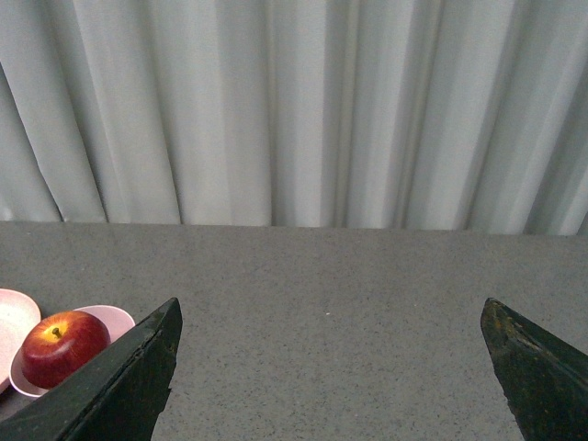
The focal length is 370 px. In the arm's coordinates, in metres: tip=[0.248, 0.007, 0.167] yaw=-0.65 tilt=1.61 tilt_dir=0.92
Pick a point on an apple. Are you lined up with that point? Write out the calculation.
Apple: pixel (62, 347)
Where the gripper would land if it went straight down: below the image
Error right in the image: about -0.235 m
Error up in the image: about 0.173 m
Image right, in the arm's axes = (cos(yaw), sin(yaw)) = (cos(-0.65), sin(-0.65)) = (0.796, -0.605)
Image up, in the arm's axes = (-sin(yaw), cos(yaw)) = (0.605, 0.796)
Move = error right * image right + error up * image up = -0.235 * (0.796, -0.605) + 0.173 * (0.605, 0.796) = (-0.082, 0.280) m
New position = tip + move = (0.248, 0.007) + (-0.082, 0.280) = (0.166, 0.287) m
Distance to move = sqrt((-0.082)^2 + 0.280^2) = 0.292 m
Lined up (within 0.02 m)? 0.292 >= 0.02, so no
